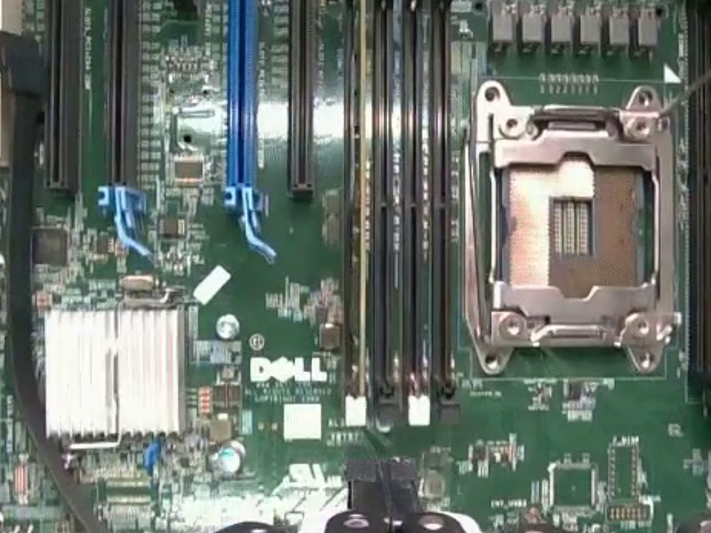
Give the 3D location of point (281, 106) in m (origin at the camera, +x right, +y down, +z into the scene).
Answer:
(-0.026, -0.056, 0.215)

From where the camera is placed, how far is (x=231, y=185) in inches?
7.97

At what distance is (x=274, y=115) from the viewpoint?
21.4 centimetres

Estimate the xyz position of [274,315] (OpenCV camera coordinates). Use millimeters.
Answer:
(-28, 17, 211)

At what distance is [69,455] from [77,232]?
0.251 ft

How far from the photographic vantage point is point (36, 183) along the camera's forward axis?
0.681 ft

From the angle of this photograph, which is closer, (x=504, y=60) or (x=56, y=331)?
(x=56, y=331)

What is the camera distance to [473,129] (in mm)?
218

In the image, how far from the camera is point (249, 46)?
209 millimetres

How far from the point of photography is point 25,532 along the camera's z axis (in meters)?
0.202

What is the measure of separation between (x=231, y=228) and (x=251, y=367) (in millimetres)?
49

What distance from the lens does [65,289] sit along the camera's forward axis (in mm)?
207

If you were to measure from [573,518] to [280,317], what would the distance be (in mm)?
128

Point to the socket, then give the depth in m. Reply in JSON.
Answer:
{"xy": [570, 225], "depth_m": 0.217}

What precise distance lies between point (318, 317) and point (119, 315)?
68 millimetres

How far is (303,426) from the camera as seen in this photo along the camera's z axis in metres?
0.209
